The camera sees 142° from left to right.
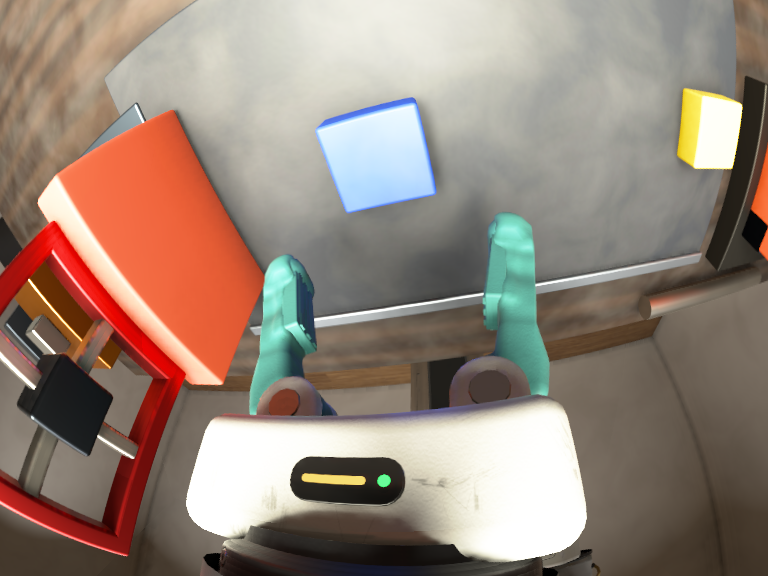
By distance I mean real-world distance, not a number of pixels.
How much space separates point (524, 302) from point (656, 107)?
0.495ft

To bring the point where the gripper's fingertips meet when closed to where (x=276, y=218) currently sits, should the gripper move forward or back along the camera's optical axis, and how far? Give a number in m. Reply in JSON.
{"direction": "forward", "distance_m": 0.046}

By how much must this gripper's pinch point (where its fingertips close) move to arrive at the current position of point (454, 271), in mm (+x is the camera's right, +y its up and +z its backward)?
(40, -3, -67)

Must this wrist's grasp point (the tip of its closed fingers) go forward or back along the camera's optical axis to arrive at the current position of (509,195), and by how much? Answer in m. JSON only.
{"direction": "forward", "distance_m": 0.029}

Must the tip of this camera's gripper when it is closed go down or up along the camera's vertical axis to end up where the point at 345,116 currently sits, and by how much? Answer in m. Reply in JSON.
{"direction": "up", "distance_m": 0.060}

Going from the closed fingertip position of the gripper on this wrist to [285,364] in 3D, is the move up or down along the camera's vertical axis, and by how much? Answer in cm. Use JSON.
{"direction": "down", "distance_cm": 3.6}

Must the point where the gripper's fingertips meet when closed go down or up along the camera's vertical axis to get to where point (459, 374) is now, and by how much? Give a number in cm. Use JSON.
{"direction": "down", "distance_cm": 3.3}

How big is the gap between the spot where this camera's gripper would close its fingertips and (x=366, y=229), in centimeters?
5.5

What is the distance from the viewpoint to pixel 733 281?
0.18 meters

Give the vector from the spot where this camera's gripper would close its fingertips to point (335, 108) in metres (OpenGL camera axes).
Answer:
(-0.026, 0.069, -0.004)

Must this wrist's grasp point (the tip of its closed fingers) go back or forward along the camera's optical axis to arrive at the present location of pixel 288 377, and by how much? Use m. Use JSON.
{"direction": "back", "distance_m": 0.043}

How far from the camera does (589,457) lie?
4.953 ft

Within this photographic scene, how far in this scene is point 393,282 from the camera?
198 mm

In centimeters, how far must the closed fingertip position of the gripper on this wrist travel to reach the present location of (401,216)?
5.0

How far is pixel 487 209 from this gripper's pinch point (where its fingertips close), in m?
0.07

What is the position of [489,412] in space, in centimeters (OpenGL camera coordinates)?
(1.7, -2.0, -4.5)

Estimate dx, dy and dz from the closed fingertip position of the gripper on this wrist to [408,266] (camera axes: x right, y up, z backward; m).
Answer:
(0.011, 0.000, -0.066)

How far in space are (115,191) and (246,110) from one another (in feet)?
0.24

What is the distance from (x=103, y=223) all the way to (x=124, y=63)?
107 millimetres

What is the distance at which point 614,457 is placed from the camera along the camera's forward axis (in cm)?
143.3
